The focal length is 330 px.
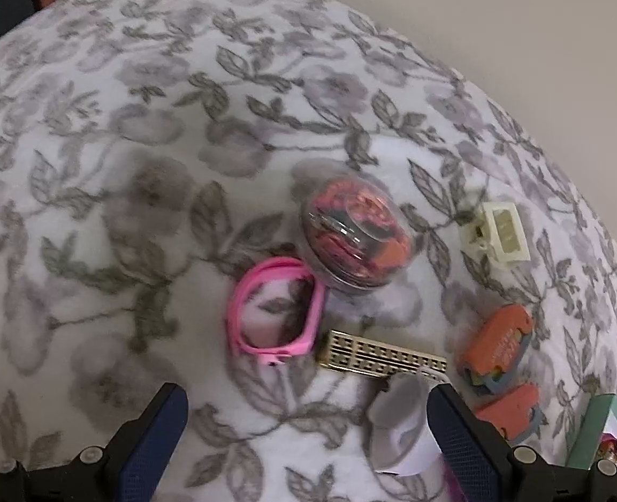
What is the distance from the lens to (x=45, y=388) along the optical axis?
0.444ft

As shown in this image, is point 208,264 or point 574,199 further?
point 574,199

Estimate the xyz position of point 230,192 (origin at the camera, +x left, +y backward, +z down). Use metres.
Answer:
(0.050, -0.210, -0.039)

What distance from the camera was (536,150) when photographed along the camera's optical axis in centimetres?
32.7

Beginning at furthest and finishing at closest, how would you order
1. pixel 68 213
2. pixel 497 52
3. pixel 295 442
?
pixel 497 52
pixel 68 213
pixel 295 442

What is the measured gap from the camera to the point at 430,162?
0.261 metres

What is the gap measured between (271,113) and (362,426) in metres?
0.233

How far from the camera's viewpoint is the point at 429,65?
0.338 m

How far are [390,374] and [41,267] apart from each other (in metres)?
0.229

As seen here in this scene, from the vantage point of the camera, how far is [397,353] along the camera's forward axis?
6.99 inches

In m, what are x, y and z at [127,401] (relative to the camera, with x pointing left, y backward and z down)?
(0.101, -0.147, 0.079)

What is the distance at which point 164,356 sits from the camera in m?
0.162

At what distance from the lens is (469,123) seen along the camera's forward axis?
1.005ft

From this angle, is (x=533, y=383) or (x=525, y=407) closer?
(x=525, y=407)

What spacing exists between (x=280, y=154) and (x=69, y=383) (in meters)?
0.206

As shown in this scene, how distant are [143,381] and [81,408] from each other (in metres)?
0.044

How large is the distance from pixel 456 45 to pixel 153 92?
36.0 centimetres

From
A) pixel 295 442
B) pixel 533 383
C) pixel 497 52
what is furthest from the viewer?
pixel 497 52

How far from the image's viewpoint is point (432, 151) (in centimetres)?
26.2

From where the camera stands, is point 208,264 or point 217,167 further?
point 217,167

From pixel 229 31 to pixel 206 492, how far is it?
15.62 inches

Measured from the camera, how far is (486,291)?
8.94 inches

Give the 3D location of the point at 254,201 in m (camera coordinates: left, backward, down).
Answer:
(0.034, -0.211, -0.032)
